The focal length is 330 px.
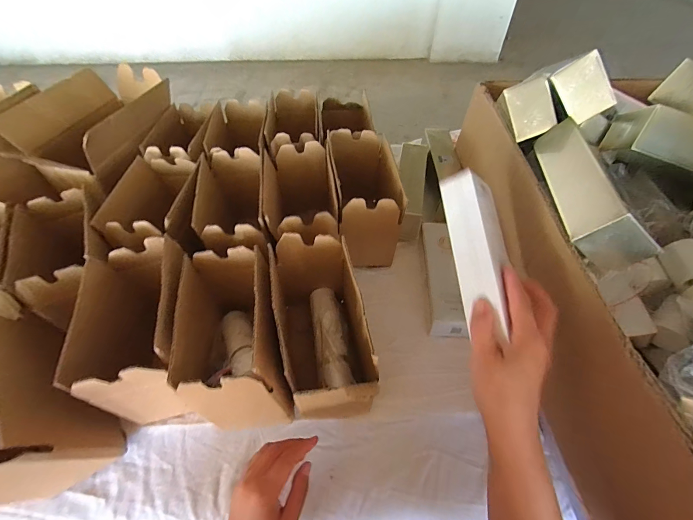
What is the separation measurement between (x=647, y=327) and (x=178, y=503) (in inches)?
22.84

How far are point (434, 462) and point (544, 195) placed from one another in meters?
0.360

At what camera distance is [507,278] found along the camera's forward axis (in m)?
0.328

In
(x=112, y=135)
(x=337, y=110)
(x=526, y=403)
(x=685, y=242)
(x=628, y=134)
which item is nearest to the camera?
(x=526, y=403)

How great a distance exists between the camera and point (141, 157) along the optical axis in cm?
61.7

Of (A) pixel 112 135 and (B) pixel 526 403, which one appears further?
(A) pixel 112 135

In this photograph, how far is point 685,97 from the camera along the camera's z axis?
0.414m

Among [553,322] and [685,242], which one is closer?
[553,322]

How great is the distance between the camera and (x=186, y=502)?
0.410 m

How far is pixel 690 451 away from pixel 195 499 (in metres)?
0.493

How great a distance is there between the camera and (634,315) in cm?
35.9

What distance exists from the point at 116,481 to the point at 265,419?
0.665ft

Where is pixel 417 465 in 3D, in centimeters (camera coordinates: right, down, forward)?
(9.0, 25.8, 41.4)

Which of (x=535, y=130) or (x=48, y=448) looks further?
(x=535, y=130)

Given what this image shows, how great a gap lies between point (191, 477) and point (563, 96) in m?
0.708

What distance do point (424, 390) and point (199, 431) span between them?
315mm

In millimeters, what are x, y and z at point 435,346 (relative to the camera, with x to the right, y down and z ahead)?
(138, 134, 509)

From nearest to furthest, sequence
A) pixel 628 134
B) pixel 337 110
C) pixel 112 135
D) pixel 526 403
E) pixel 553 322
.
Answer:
1. pixel 526 403
2. pixel 553 322
3. pixel 628 134
4. pixel 112 135
5. pixel 337 110

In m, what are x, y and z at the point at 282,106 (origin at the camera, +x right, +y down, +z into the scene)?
(-0.147, -0.351, 0.753)

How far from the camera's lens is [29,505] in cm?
42.6

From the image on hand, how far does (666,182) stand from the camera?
0.460m

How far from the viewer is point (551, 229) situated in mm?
374

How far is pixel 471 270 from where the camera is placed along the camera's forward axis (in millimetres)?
343
